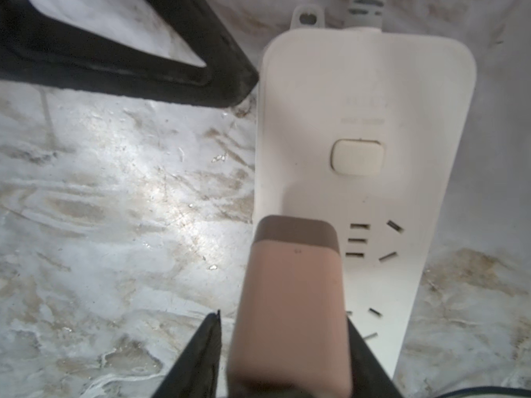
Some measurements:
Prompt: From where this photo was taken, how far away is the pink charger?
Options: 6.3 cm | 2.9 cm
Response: 6.3 cm

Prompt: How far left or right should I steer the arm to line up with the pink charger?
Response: Right: 0.4 cm

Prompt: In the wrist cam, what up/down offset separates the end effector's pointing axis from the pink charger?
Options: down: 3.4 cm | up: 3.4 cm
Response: up: 3.4 cm

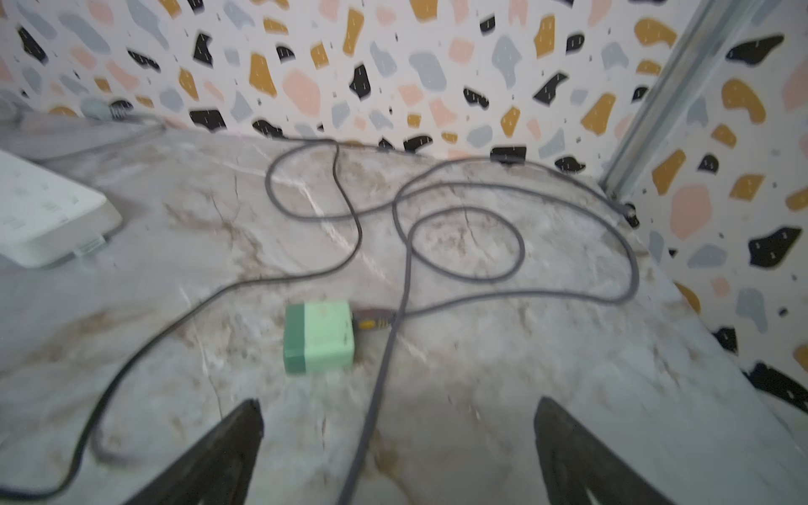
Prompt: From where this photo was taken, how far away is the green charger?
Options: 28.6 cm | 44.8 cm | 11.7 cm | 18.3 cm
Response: 18.3 cm

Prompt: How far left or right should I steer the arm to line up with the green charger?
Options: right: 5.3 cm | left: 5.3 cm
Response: left: 5.3 cm

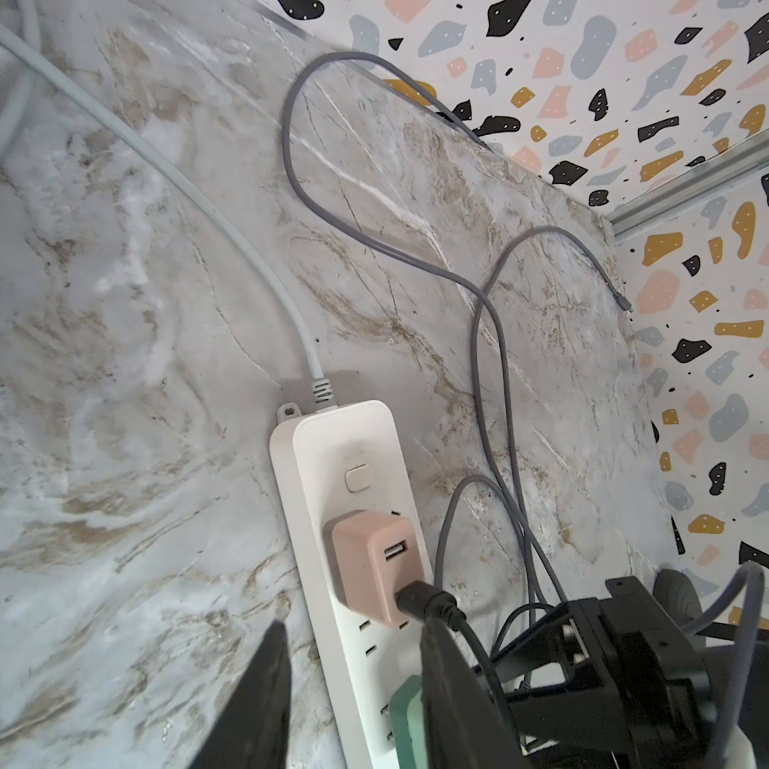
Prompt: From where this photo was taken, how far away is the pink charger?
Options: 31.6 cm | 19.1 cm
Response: 19.1 cm

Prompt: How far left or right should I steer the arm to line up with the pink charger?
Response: Right: 0.8 cm

